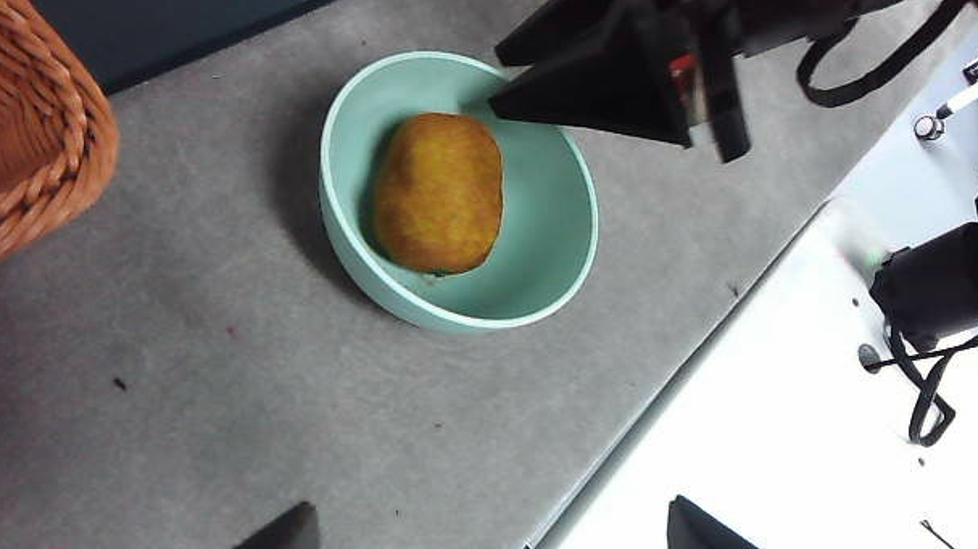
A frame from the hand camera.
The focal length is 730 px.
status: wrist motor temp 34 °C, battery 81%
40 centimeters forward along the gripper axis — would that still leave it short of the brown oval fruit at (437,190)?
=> Nope
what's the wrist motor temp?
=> The wrist motor temp is 34 °C.
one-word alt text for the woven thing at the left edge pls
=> Basket
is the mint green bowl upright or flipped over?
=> The bowl is upright, with its open side facing up.
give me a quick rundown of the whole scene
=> A mint green bowl with an orange-brown, rounded item inside sits on a grey surface. Part of an orange-brown woven container shows at the left edge, and a black robot gripper reaches in from the top right. To the right of the grey surface is a white area with more black equipment and cables.
